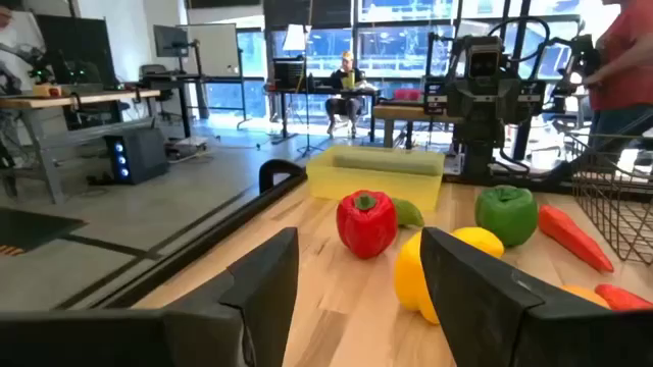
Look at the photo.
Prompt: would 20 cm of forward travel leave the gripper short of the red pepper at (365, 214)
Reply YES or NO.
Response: YES

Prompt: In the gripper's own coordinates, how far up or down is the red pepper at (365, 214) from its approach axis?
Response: 11.9 cm down

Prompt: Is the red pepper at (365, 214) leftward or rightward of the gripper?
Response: right

